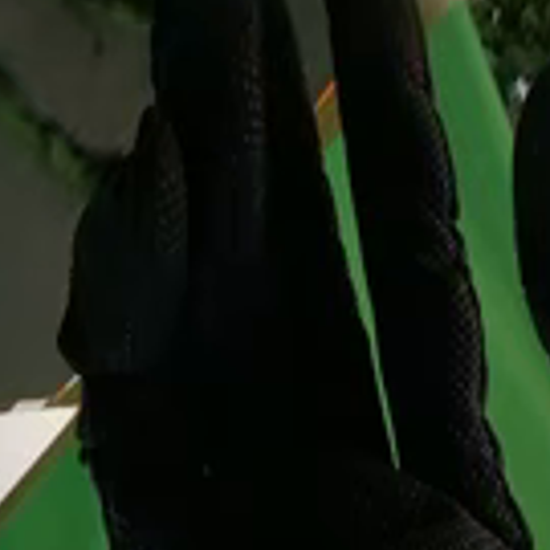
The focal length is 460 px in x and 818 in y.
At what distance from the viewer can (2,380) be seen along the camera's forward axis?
0.987 ft

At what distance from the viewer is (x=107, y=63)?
0.599 feet

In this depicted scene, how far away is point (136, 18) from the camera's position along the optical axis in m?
0.177

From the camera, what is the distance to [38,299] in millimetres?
268

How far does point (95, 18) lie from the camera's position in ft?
0.537

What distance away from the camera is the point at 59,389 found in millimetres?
382

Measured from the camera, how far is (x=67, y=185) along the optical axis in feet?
0.705

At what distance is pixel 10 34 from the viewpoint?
14.7 cm

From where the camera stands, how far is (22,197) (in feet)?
0.663
